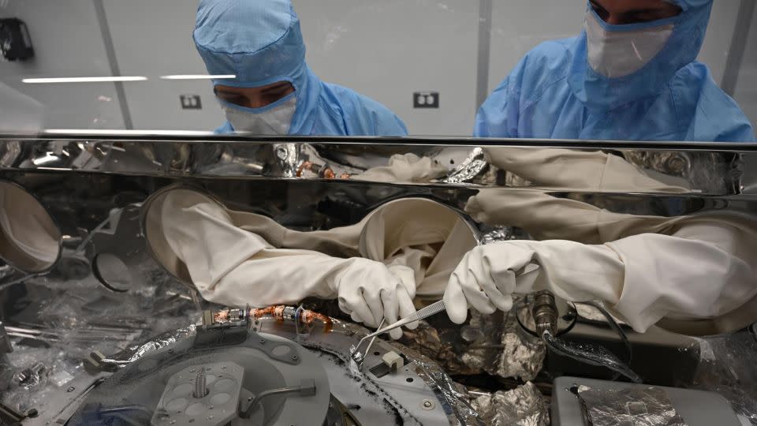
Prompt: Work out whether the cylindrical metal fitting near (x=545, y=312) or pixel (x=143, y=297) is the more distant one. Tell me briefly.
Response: My answer is pixel (x=143, y=297).

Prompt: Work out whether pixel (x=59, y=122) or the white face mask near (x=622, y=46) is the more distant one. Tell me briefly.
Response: My answer is pixel (x=59, y=122).

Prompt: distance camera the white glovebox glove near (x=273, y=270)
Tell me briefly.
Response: Roughly 38.9 inches from the viewpoint.

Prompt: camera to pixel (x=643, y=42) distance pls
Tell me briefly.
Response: 35.1 inches from the camera.

